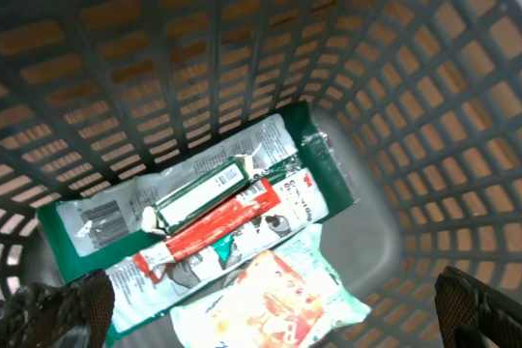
Could you check whether the gripper is right or left of the basket located at column 113, row 83 in this image? Answer: Right.
In the photo, does the white label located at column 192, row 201 lie right or left of the basket located at column 113, row 83? Answer: Right.
If the gripper picked up the white label, would it bring it closer to the camera or farther from the camera to place it at the basket located at column 113, row 83? Answer: Closer.
Tell me if the basket located at column 113, row 83 is up or down from the white label in this photo. Answer: Up.
